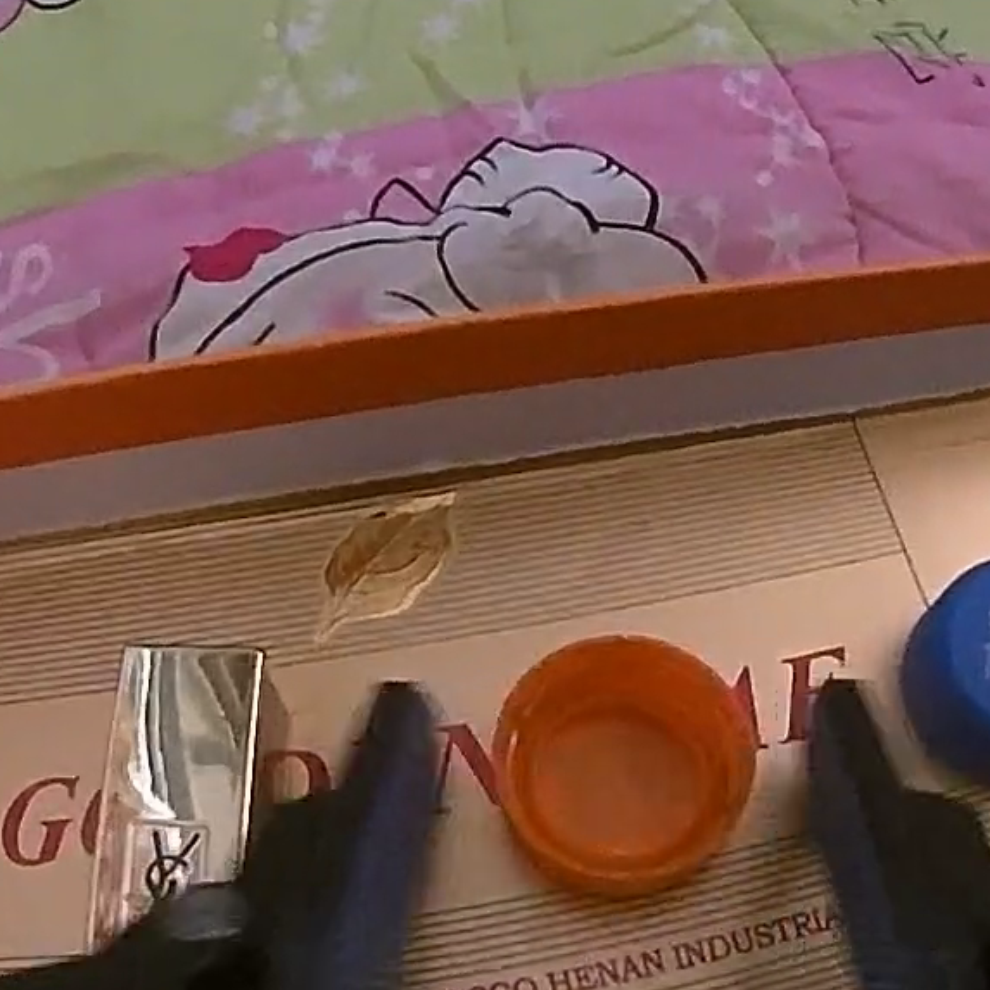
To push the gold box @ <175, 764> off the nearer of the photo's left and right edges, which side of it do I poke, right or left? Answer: right
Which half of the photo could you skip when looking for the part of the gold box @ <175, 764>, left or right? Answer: right
